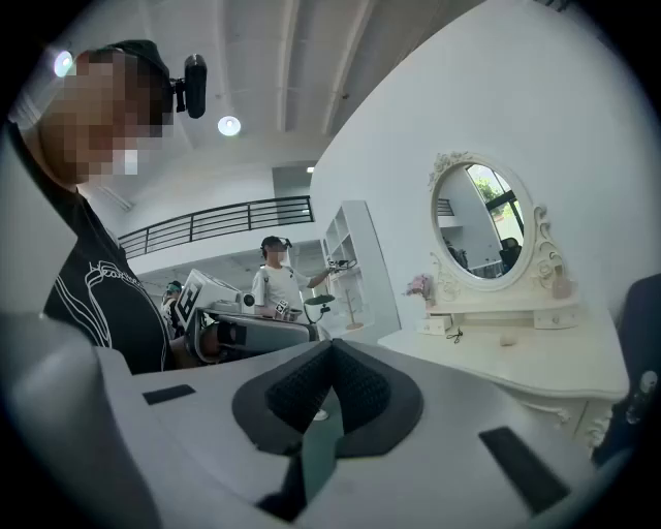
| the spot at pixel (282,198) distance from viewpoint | 371.6 cm |
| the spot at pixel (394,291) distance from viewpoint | 134.9 cm |
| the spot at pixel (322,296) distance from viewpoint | 252.0 cm |
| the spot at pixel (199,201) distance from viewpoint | 331.4 cm |
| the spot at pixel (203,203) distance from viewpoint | 333.4 cm |
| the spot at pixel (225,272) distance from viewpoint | 379.4 cm |
